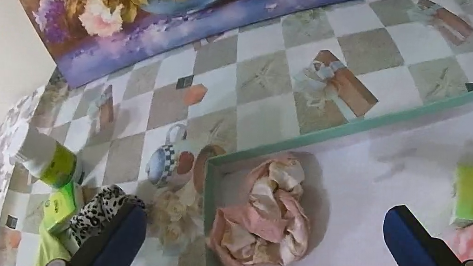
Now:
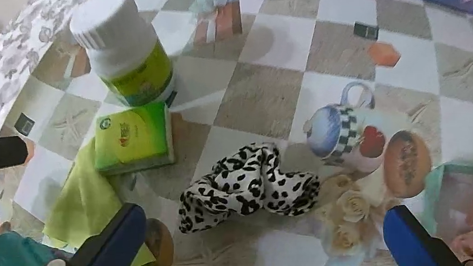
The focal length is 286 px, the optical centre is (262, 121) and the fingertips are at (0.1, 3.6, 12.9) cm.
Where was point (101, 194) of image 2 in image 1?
[53, 246]
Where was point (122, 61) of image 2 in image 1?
[41, 163]
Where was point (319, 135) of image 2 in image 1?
[153, 170]
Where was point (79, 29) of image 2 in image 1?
[13, 154]
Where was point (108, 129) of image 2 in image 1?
[49, 205]
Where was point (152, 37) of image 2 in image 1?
[53, 143]
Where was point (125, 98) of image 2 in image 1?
[53, 185]
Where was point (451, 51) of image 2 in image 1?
[252, 63]
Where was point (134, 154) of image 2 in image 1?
[62, 216]
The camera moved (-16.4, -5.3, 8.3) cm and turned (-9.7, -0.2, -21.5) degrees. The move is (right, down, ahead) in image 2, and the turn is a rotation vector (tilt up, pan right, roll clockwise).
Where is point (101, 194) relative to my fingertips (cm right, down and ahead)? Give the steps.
Same point in image 1: (53, 246)
Lens distortion: large, but it mostly cancels out here
Corrected for the turn = (53, 246) rotated by (9.7, 0.2, 21.5) degrees = (40, 113)
Disparity in y = 113 - 194 = -81 px
Pixels from centre = 113 - 121 = -8 px
Depth = (focal length * move down - pixels from centre * move ahead) / disparity = (286 * (-5.3) - (-8) * 8.3) / (-81) = (-1515.8 - (-66.4)) / (-81) = -1449.4 / (-81) = 17.9 cm
Right of the camera: about -11.6 cm
Down from the camera: about 5.3 cm
From the fingertips = (right, down, depth) - fingertips = (-11.6, 5.3, 17.9) - (0.1, 3.6, 12.9) = (-11.7, 1.7, 5.0) cm
Between the fingers? no
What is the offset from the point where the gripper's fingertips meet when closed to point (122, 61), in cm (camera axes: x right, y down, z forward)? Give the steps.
Same point in image 1: (41, 163)
Lens distortion: too large to triangulate
Depth: about 18.3 cm
Right of the camera: about -9.9 cm
Down from the camera: about -4.3 cm
From the fingertips = (right, down, depth) - fingertips = (-9.9, -4.3, 18.3) - (0.1, 3.6, 12.9) = (-10.0, -7.9, 5.4) cm
Between the fingers? no
